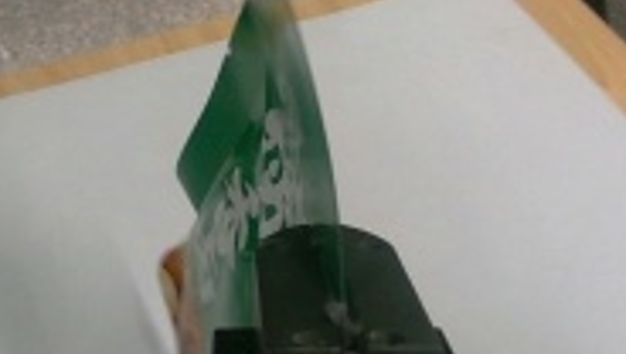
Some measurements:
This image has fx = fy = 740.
The distance from the camera to point 580,69 is 46.6 cm.
In the real scene, point 569,216 and point 443,62 are separated by 12.2 cm, point to point.
From the lens, point 546,45 is about 47.7 cm away.
Looking through the camera, point 624,127 is about 43.9 cm away.
The actual distance between point 624,127 and point 484,318 is close to 16.0 cm.
The 3D distance between point 546,45 and point 372,280 comes to 41.6 cm.
Compared with point 372,280, point 484,318 is farther from the lens by 25.7 cm.
